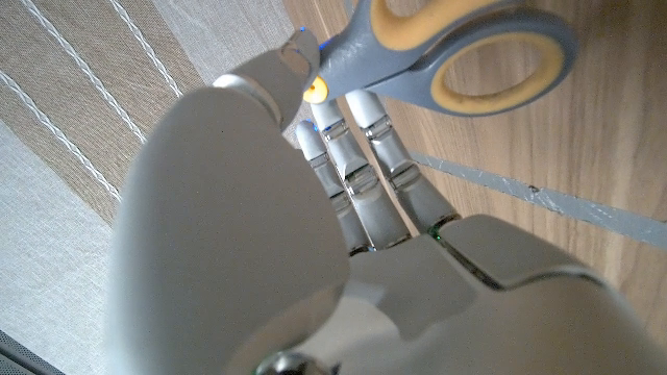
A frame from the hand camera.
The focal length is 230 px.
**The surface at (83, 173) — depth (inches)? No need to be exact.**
18 in

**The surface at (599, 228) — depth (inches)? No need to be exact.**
6 in

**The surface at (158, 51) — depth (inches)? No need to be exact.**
18 in

